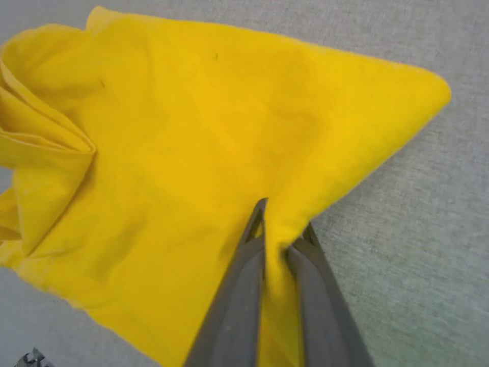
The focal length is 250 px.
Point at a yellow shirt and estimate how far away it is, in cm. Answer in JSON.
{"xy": [187, 152], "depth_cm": 12.9}
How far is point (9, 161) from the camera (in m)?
0.13
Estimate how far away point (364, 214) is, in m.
0.10
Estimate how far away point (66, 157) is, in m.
0.13
